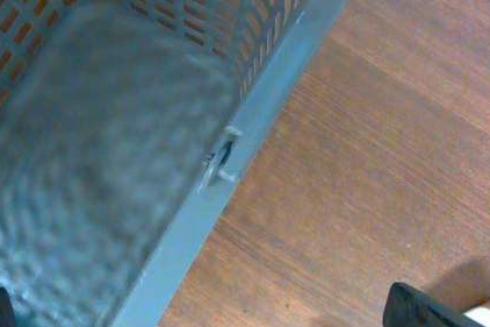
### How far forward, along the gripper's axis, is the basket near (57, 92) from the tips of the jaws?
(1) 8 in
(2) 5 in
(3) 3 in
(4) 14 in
4

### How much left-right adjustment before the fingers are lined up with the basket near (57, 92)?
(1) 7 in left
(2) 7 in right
1

